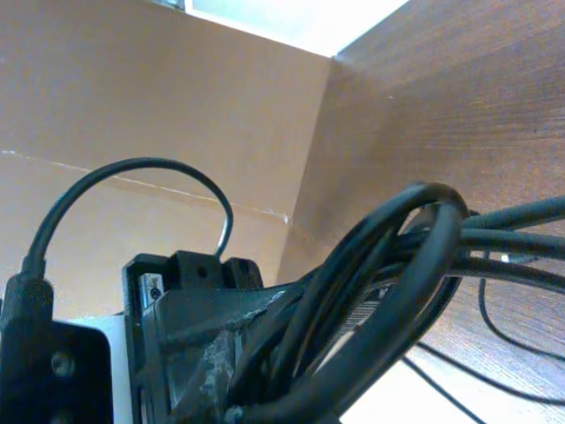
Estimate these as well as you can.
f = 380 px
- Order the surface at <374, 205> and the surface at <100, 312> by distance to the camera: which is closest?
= surface at <374, 205>
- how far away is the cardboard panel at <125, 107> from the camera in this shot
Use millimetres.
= 849
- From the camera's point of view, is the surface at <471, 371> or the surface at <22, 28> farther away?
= surface at <22, 28>
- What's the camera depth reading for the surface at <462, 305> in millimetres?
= 369
